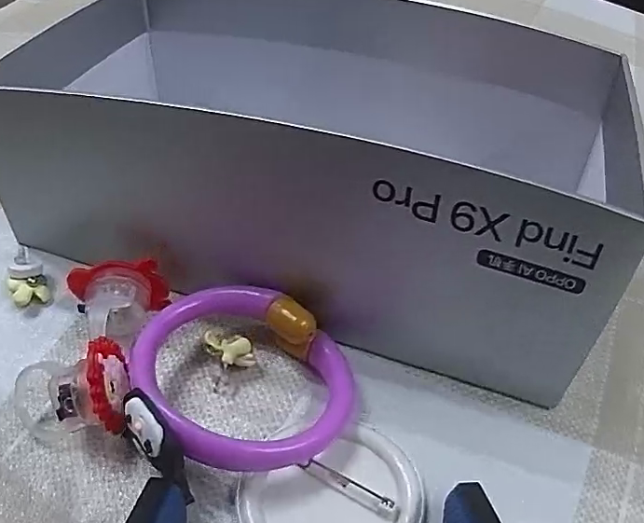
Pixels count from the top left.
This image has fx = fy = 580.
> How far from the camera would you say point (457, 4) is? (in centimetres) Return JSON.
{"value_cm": 37}
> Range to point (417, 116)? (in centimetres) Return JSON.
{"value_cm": 20}
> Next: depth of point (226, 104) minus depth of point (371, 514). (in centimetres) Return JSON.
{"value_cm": 11}
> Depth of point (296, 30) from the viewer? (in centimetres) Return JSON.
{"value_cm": 20}
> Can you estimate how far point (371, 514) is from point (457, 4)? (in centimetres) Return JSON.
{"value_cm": 36}
